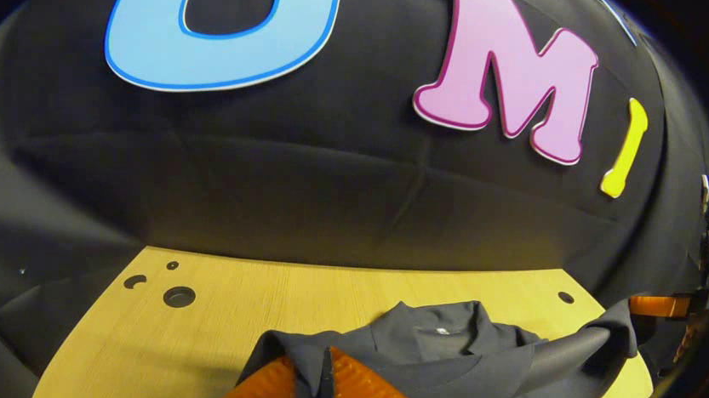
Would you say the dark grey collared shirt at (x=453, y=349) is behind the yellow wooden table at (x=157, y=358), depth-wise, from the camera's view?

Yes.

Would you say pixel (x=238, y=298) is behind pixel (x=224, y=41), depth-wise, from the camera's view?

Yes.

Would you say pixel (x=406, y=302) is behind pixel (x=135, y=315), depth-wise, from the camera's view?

Yes.

